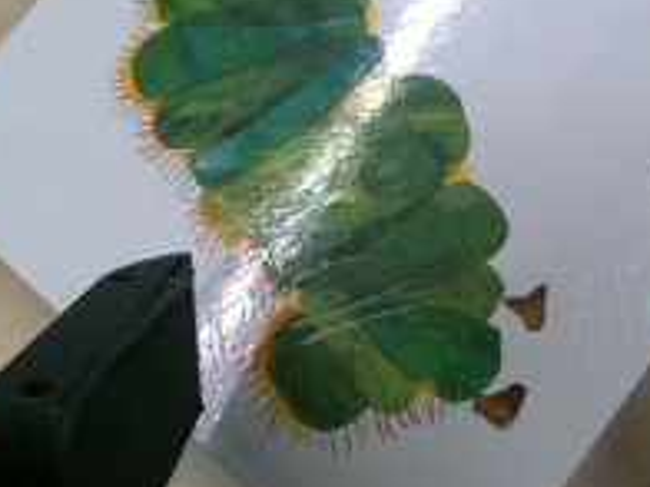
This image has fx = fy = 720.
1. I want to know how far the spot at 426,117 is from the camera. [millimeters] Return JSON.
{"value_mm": 113}
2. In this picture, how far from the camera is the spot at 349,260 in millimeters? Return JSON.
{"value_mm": 111}
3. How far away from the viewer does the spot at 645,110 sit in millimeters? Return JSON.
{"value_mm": 101}
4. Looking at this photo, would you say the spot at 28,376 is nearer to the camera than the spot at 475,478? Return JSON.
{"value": true}
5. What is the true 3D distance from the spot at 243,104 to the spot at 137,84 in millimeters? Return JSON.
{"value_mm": 23}
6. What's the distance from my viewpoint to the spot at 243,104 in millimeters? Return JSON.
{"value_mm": 126}
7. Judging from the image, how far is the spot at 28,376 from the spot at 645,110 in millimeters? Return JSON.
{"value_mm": 86}
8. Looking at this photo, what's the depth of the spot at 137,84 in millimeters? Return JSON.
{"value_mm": 136}
